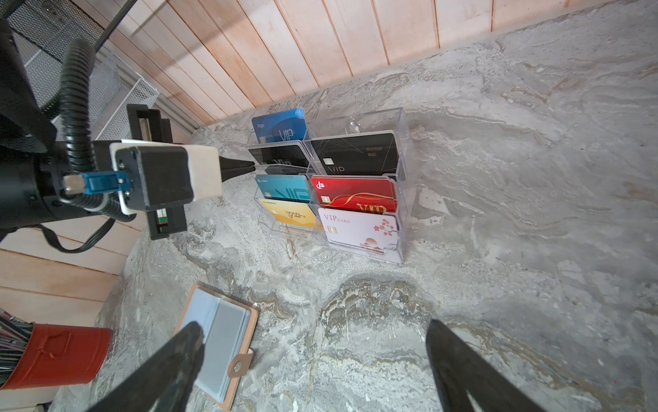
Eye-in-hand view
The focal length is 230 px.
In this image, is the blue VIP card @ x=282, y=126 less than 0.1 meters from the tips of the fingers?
no
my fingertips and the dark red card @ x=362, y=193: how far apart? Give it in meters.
roughly 0.145 meters
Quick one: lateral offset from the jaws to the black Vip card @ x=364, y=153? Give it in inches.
right 2.0 inches
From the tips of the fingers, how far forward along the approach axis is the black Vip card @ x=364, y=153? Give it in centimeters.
roughly 14.8 centimeters
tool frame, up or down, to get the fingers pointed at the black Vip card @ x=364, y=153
up
